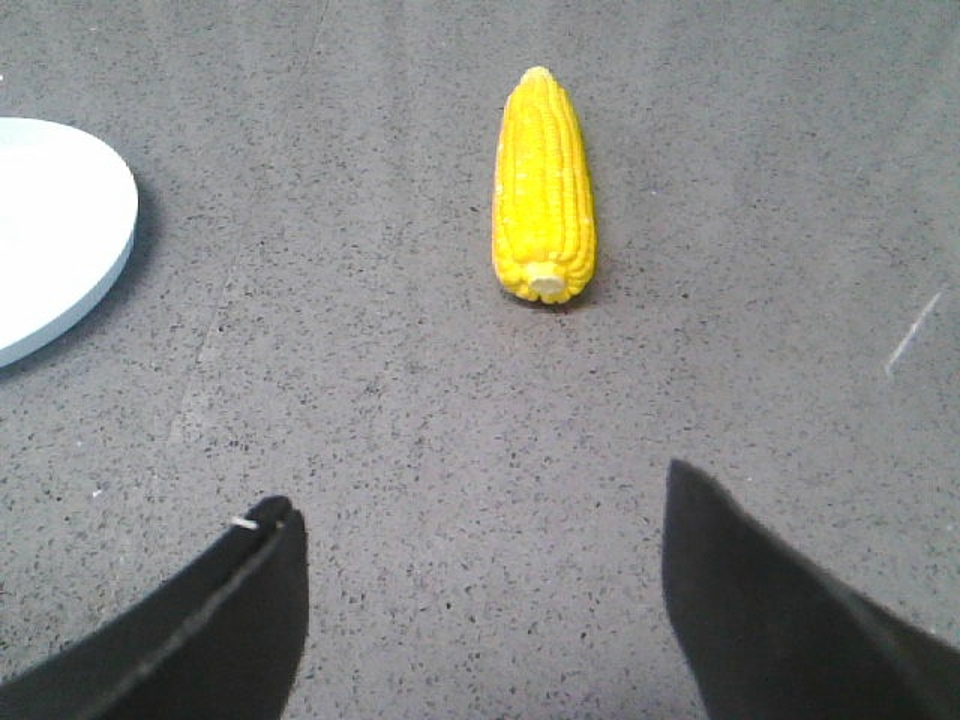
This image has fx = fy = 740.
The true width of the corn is 2.0 inches.
